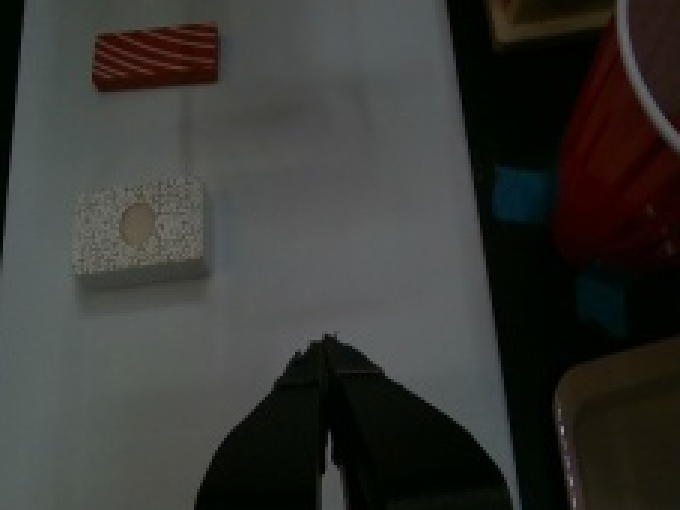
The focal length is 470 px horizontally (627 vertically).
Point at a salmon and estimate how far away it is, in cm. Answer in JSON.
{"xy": [156, 58], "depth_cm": 27.3}
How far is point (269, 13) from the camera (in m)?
0.289
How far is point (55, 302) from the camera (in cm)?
25.2
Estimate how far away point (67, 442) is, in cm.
23.5
